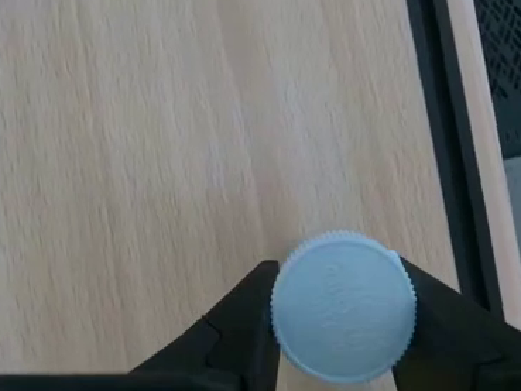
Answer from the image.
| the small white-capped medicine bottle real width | 1 inch |
